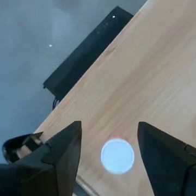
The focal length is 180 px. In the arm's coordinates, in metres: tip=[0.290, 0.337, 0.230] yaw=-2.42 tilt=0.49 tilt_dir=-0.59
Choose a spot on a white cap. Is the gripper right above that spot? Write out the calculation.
White cap: pixel (117, 155)
Going straight down, the gripper lands at: (117, 126)
Error right in the image ≈ 0.001 m
Error up in the image ≈ -0.031 m
Image right, in the arm's axes = (cos(yaw), sin(yaw)) = (cos(-2.42), sin(-2.42)) = (-0.751, -0.661)
Image up, in the arm's axes = (-sin(yaw), cos(yaw)) = (0.661, -0.751)
Move = error right * image right + error up * image up = 0.001 * (-0.751, -0.661) + (-0.031) * (0.661, -0.751) = (-0.021, 0.023) m
Target = tip + move = (0.290, 0.337) + (-0.021, 0.023) = (0.269, 0.360) m
Length of the move = sqrt((-0.021)^2 + 0.023^2) = 0.031 m
Lined up (within 0.02 m)? 0.031 >= 0.02, so no
